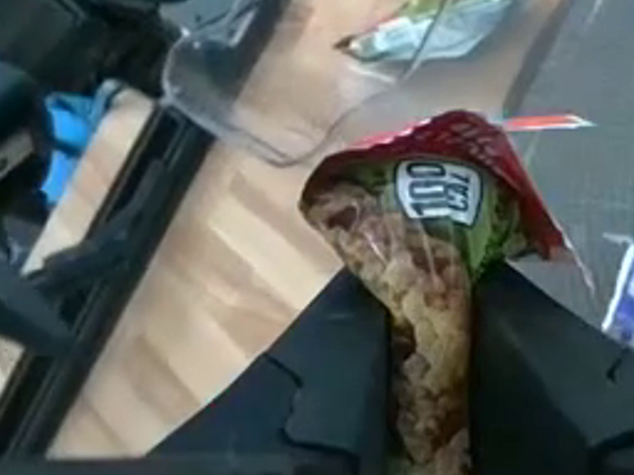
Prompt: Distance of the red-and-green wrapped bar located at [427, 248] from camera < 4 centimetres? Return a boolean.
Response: false

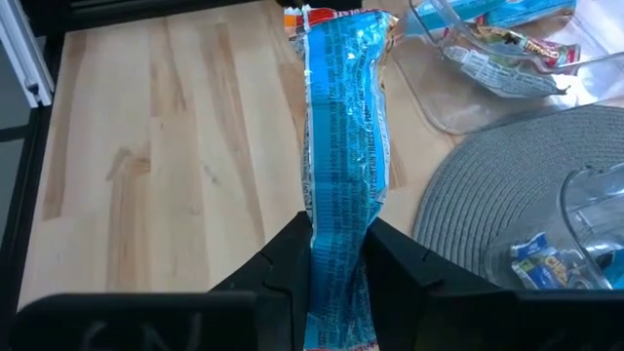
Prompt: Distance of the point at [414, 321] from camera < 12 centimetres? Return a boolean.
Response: true

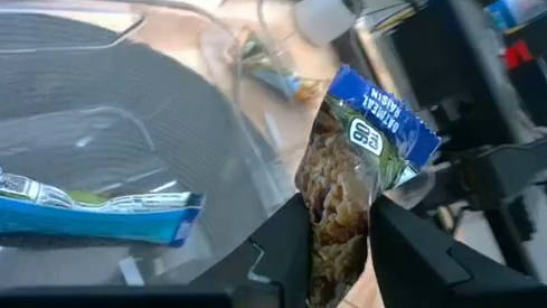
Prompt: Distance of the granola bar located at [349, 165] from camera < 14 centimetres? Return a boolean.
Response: true

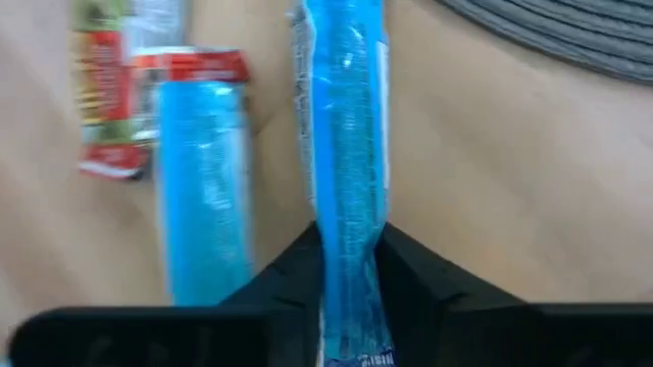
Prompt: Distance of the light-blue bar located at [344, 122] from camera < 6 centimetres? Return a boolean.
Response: false

